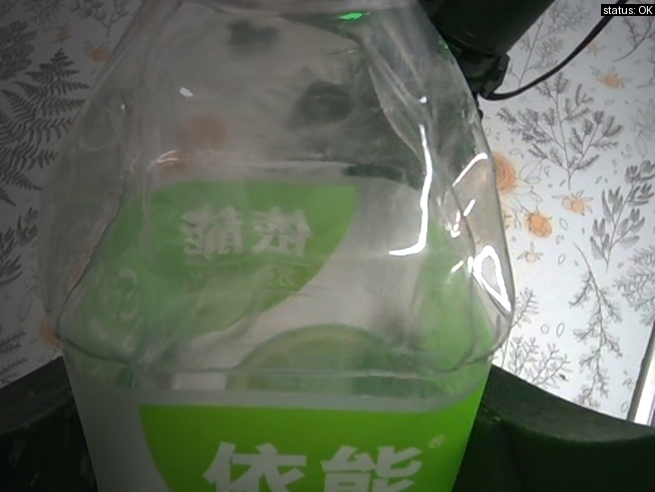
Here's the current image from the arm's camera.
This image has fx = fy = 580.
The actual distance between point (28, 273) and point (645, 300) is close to 45.7 cm.
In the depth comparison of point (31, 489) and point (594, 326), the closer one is point (31, 489).
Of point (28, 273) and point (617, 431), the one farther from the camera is point (28, 273).
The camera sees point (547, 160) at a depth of 49.0 cm.
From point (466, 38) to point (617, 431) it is 23.4 cm.
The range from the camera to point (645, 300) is 44.7 cm.
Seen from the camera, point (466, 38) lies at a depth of 27.2 cm.
